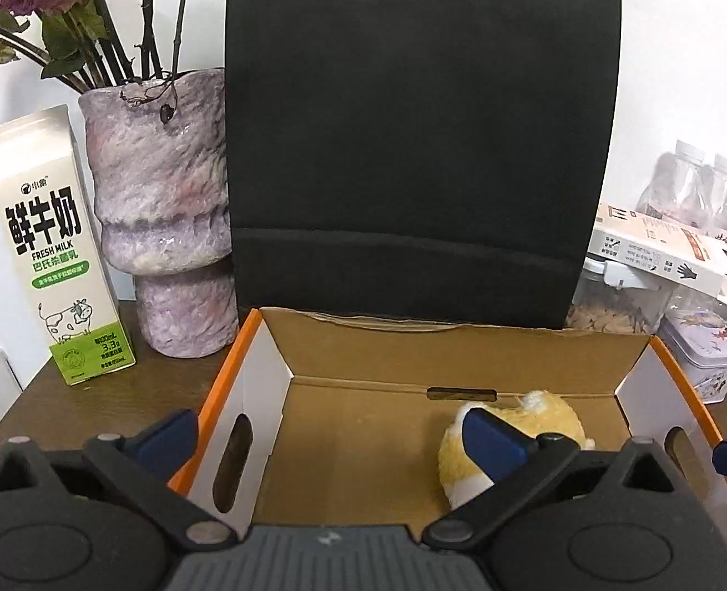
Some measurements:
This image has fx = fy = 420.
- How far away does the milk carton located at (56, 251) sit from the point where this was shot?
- Around 248 millimeters.
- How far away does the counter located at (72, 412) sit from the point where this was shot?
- Around 273 millimeters.
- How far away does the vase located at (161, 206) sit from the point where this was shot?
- Around 258 millimeters.
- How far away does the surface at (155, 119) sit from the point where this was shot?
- Around 229 millimeters.
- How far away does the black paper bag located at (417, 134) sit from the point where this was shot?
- Around 240 millimeters.
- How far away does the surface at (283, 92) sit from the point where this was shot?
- Around 233 millimeters.
